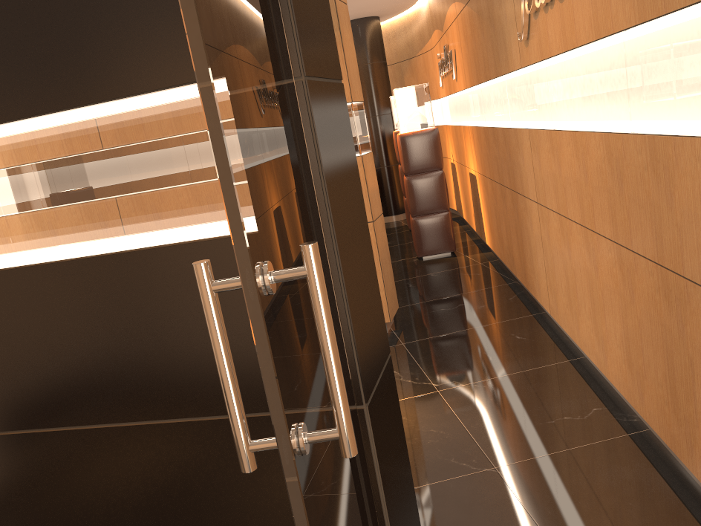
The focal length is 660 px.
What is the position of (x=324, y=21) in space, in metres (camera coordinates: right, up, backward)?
(-0.07, 0.68, -1.87)

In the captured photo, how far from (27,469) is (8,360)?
1.22 feet

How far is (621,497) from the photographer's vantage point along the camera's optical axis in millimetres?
2709

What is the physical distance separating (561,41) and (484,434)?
6.85 feet

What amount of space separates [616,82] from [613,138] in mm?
252

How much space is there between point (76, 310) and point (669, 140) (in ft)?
6.73

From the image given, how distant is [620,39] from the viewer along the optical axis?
2.64 m

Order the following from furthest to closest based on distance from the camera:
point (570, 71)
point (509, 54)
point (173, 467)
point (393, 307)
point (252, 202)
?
point (393, 307), point (509, 54), point (570, 71), point (173, 467), point (252, 202)

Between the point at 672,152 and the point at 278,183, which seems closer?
the point at 278,183

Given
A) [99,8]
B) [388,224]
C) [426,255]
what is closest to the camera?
[99,8]

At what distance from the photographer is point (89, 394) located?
78.3 inches

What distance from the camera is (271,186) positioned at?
106cm

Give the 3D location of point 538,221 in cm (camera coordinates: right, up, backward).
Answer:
(134, 29, -468)

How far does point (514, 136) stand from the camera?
197 inches

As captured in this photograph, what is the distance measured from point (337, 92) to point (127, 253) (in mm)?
752

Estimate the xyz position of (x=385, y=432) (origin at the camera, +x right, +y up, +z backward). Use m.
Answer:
(0.10, -0.51, -1.96)

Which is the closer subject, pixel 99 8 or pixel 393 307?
pixel 99 8

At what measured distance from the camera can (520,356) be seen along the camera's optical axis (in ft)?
14.4

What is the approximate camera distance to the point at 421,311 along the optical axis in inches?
228

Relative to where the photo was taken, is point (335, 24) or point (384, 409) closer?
point (384, 409)

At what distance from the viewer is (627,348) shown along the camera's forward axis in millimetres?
3163

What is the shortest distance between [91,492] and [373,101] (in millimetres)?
9396

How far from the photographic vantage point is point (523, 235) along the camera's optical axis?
531 cm
